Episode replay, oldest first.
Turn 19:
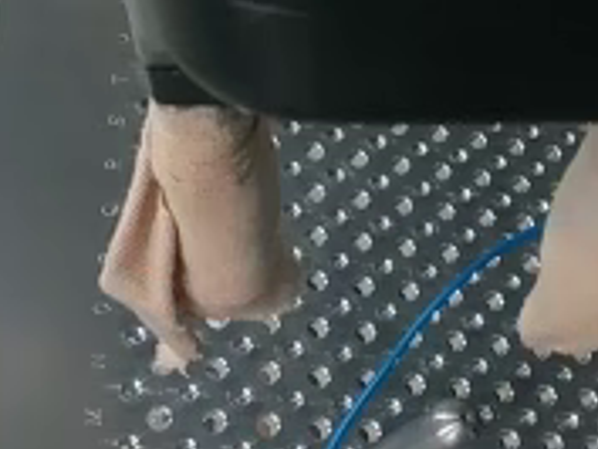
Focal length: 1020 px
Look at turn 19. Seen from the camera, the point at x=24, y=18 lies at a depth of 16.6 in.
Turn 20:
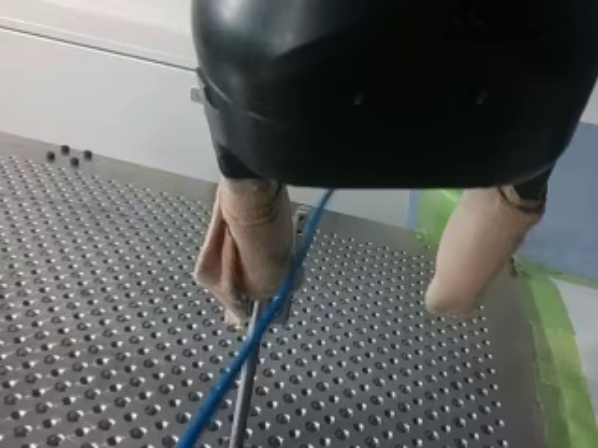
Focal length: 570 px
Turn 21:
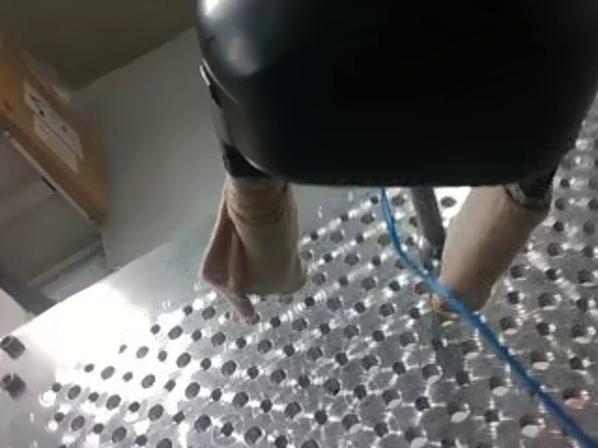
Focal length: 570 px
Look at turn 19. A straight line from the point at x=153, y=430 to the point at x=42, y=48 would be 6.3 in long.
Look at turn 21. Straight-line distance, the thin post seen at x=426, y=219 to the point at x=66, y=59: 90.0 in.
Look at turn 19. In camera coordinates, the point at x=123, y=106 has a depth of 16.5 in.
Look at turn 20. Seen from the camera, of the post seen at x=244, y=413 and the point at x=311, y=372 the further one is the point at x=311, y=372.
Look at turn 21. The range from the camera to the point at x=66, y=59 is 88.9 in.
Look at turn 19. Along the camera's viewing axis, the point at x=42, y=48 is 16.5 in out.
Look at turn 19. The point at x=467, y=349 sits 16.5 in from the camera.
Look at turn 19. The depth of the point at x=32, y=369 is 14.3 in.
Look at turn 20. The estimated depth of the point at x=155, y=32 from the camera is 50.8 in.
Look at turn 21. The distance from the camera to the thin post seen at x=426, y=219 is 10.6 in.
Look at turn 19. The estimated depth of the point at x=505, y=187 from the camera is 18.2 in.
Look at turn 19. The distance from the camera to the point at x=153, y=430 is 14.4 in.
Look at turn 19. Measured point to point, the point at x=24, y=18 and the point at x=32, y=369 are 5.8 in apart.
